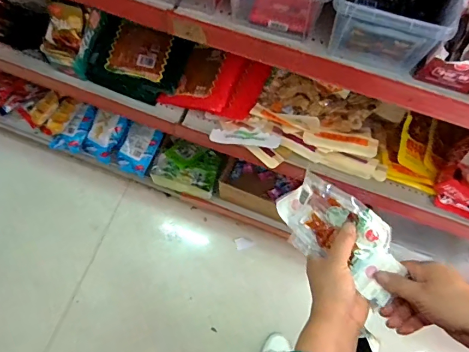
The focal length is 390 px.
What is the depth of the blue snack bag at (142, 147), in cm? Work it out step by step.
Edge pixels: (149, 127), (127, 173)
Actual size ≈ 15.8 cm
Size in the image = √((149 - 127)² + (173 - 127)²) = 51 px
Distance = focal length · actual size / size in the image = 390 · 15.8 / 51 = 120.8 cm
